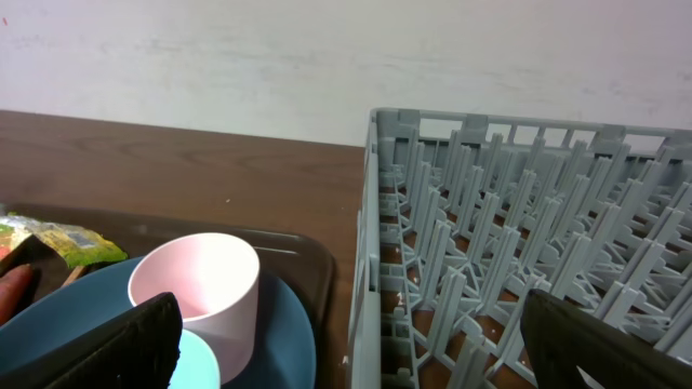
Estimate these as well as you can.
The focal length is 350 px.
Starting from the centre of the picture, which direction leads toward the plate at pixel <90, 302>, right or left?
left
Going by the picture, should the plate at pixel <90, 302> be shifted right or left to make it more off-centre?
left
